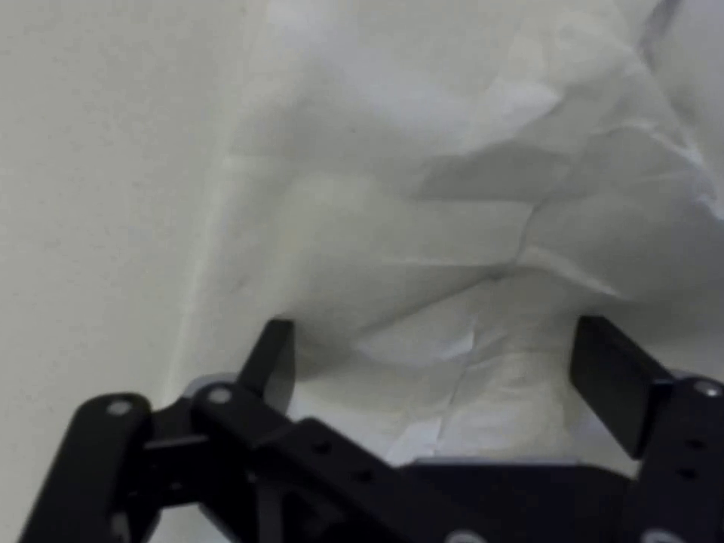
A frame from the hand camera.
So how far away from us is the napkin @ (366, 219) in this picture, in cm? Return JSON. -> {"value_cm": 14.6}
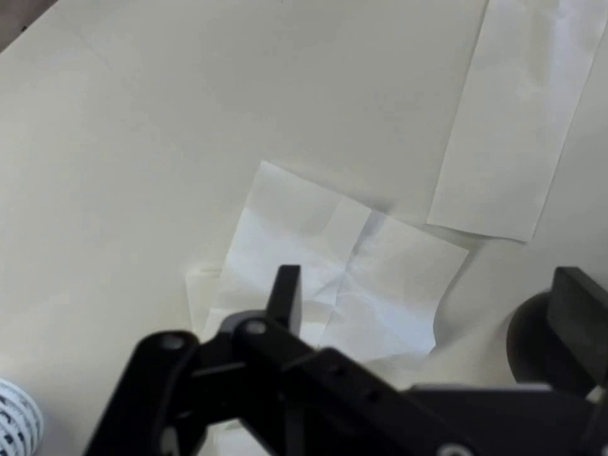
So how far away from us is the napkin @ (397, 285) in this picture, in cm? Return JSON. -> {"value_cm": 33.8}
